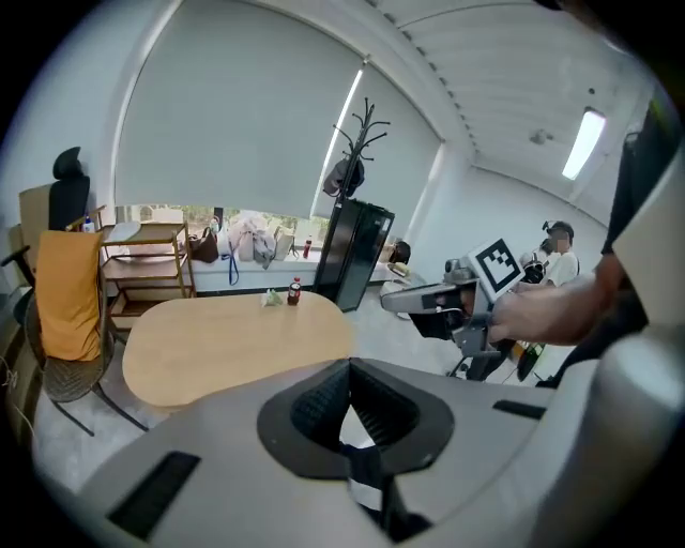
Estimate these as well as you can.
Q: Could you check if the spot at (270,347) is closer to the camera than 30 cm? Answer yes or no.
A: no
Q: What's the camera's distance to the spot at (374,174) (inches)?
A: 63.8 in
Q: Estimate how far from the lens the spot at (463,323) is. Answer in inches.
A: 7.2 in
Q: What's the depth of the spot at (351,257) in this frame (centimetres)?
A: 129.4 cm
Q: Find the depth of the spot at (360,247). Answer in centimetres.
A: 129.6 cm
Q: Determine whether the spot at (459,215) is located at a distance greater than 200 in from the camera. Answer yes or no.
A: no
